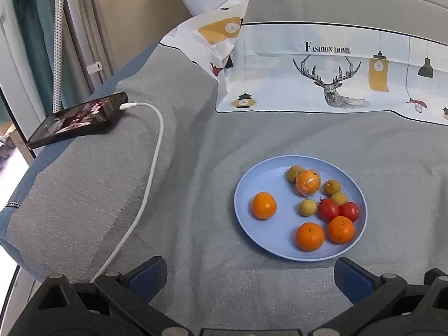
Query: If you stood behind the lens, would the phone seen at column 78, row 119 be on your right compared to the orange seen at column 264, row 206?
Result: No
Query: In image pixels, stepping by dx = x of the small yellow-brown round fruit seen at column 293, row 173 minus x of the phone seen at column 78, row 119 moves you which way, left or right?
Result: Right
